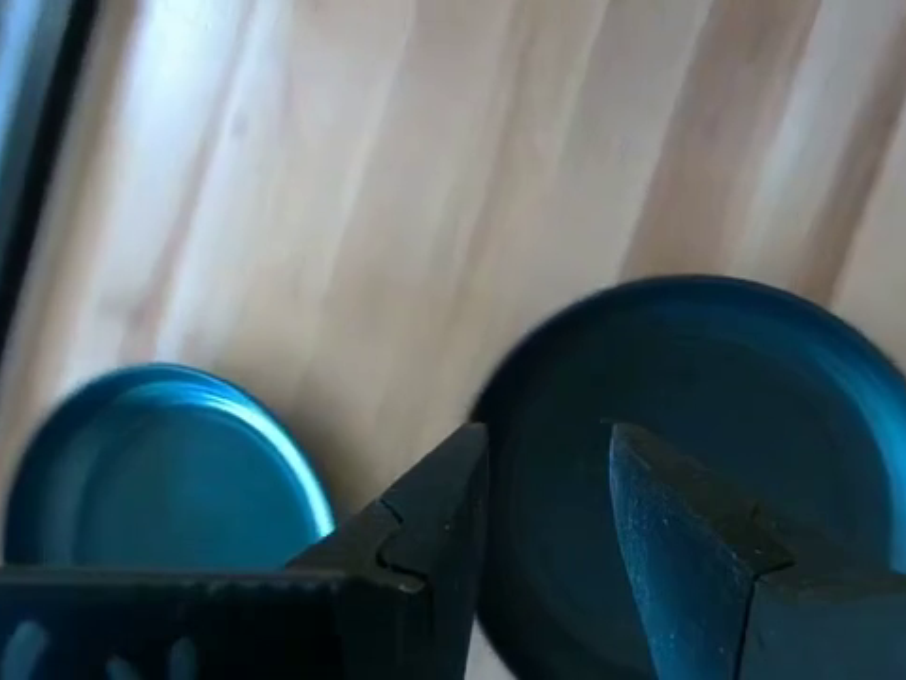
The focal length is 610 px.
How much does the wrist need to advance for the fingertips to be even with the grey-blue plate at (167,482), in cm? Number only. 17.8
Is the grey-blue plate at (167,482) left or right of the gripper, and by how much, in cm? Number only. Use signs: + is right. -18.6
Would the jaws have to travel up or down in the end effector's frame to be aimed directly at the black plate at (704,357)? down
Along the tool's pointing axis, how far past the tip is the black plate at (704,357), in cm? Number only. 14.6
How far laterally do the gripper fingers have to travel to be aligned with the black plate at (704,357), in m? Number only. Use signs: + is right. 0.076
